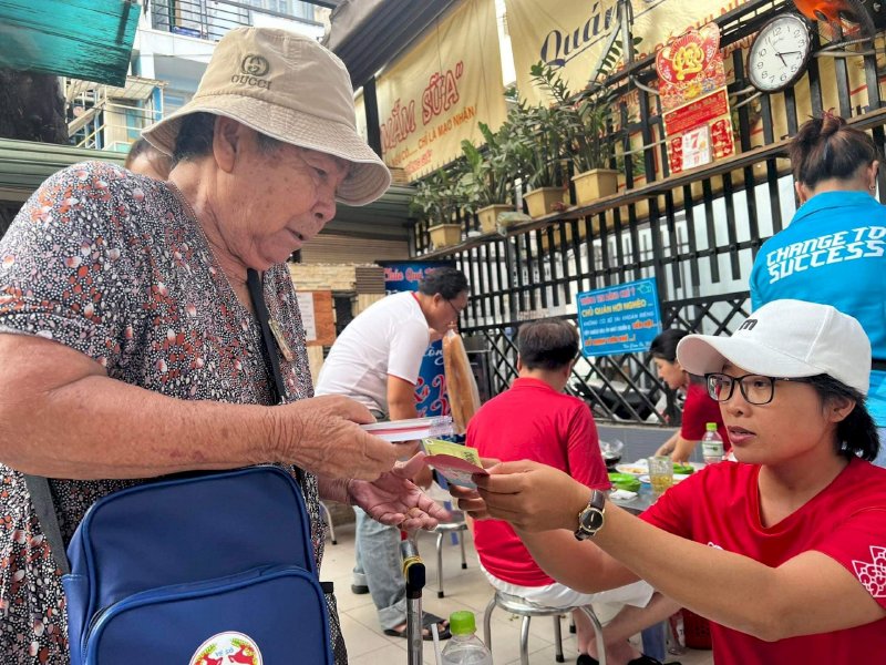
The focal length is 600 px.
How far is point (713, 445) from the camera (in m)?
2.971
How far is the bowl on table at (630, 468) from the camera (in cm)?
326.4
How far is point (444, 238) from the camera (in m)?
6.328
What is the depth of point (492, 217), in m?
5.500
